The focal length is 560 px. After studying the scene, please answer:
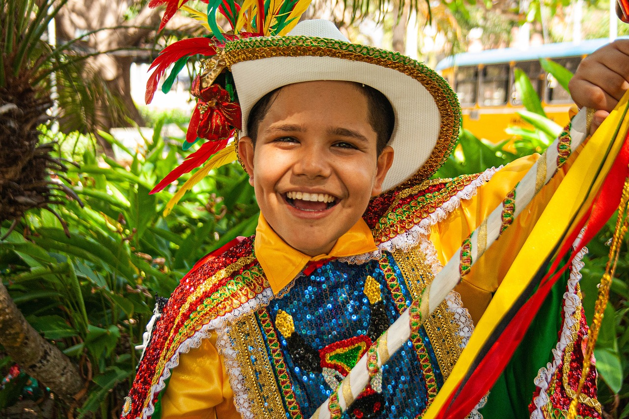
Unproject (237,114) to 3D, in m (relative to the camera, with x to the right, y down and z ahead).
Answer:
(-0.22, -0.28, 1.61)

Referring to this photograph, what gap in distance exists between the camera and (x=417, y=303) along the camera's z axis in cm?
120

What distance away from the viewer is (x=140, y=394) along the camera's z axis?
1.46 metres

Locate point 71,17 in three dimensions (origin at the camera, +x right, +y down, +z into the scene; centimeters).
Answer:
(-286, -226, 654)

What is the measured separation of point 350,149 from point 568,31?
29909 mm

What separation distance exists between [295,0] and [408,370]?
3.54 ft

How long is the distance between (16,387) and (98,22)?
5525 mm

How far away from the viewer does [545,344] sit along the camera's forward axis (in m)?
1.41

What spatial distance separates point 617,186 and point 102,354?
5.92 feet

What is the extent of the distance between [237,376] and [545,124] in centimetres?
235

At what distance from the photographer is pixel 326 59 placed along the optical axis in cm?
137

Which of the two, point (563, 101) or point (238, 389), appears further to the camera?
point (563, 101)

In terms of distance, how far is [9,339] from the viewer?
1.70m

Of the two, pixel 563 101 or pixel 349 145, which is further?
pixel 563 101

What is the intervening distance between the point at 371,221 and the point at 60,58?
74.5 inches

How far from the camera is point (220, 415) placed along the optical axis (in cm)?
152

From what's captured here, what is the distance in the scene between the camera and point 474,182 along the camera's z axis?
163 cm

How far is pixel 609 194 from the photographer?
1.20 metres

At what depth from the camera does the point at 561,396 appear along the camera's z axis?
1.33 meters

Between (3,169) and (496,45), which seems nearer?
(3,169)

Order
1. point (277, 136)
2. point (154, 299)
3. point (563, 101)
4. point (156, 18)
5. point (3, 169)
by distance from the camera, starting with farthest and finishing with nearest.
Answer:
1. point (563, 101)
2. point (156, 18)
3. point (154, 299)
4. point (3, 169)
5. point (277, 136)

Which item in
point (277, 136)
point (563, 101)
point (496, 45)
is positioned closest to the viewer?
point (277, 136)

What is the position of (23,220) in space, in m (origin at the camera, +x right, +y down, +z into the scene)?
(-1.23, 0.05, 2.34)
